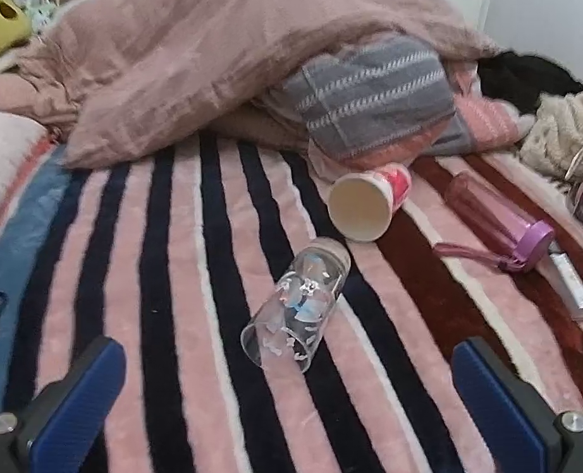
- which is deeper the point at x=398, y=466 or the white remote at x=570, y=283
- The white remote at x=570, y=283 lies farther out.
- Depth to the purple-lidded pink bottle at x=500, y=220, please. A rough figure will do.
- The purple-lidded pink bottle at x=500, y=220 sits about 494 millimeters away.
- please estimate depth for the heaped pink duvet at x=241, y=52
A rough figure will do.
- Depth: 563 millimeters.
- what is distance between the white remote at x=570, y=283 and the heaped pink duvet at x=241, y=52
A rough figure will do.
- ~591 millimeters
